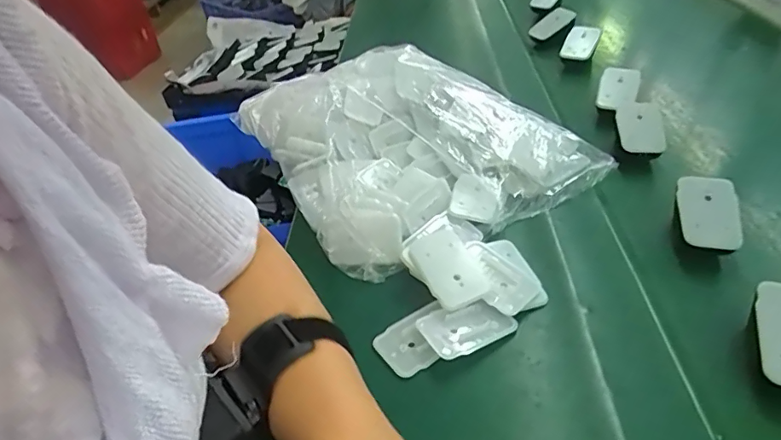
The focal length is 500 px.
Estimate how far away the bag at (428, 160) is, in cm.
55.0
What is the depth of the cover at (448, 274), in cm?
39.5
